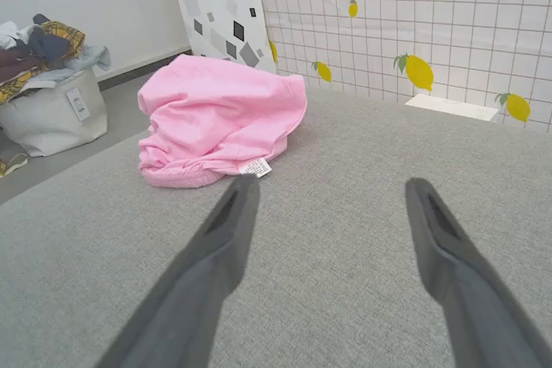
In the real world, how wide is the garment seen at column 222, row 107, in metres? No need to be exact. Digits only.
0.15
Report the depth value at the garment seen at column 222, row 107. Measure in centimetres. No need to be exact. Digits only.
35
